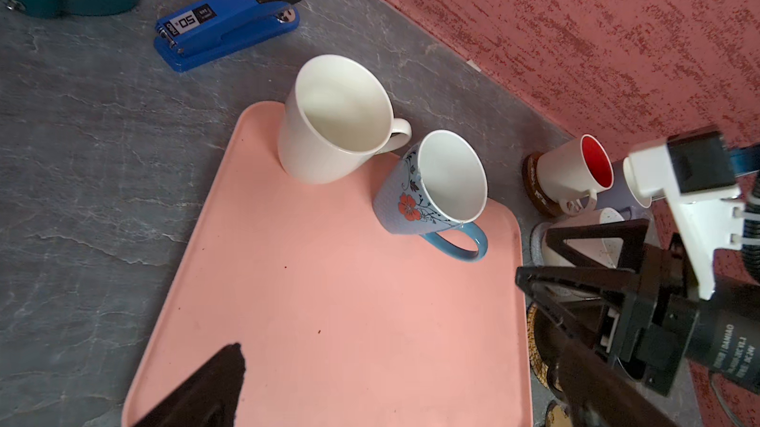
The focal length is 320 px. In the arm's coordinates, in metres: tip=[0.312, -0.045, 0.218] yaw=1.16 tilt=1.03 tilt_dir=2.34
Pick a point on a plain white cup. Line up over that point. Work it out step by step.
Plain white cup: at (346, 129)
Going straight down, the gripper lands at: (256, 351)
Offset right in the picture ≈ 0.038 m
Offset up in the picture ≈ 0.175 m
Picture right, in the arm's axes = (cos(yaw), sin(yaw)) = (cos(1.16), sin(1.16)) = (0.399, 0.917)
Picture up, in the arm's axes = (-sin(yaw), cos(yaw)) = (-0.917, 0.399)
Move = offset right × picture right + offset up × picture up = 0.038 × (0.399, 0.917) + 0.175 × (-0.917, 0.399) = (-0.145, 0.105) m
Goal = tip + move = (0.312, -0.045) + (-0.145, 0.105) = (0.167, 0.060) m
Distance to move = √((-0.145)² + 0.105²) = 0.179 m
Lined up to begin with (within 0.02 m)? 0.179 ≥ 0.02, so no
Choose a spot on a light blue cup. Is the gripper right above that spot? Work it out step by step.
Light blue cup: at (412, 206)
Going straight down, the gripper lands at: (256, 351)
Offset right in the picture ≈ 0.097 m
Offset up in the picture ≈ 0.106 m
Picture right, in the arm's axes = (cos(yaw), sin(yaw)) = (cos(1.16), sin(1.16)) = (0.399, 0.917)
Picture up, in the arm's axes = (-sin(yaw), cos(yaw)) = (-0.917, 0.399)
Move = offset right × picture right + offset up × picture up = 0.097 × (0.399, 0.917) + 0.106 × (-0.917, 0.399) = (-0.058, 0.131) m
Goal = tip + move = (0.312, -0.045) + (-0.058, 0.131) = (0.254, 0.086) m
Distance to move = √((-0.058)² + 0.131²) = 0.143 m
Lined up (within 0.02 m)? 0.143 ≥ 0.02, so no
